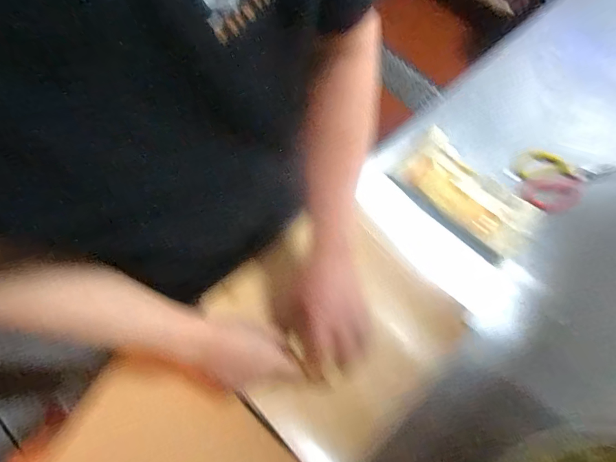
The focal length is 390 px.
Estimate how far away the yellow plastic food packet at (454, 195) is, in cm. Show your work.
Opposite edges: (406, 148), (525, 245)
Real size ≈ 26.0 cm
Size in the image = sqrt((525 - 406)^2 + (245 - 148)^2) = 154 px
Depth = focal length * real size / size in the image = 390 * 26.0 / 154 = 65.8 cm
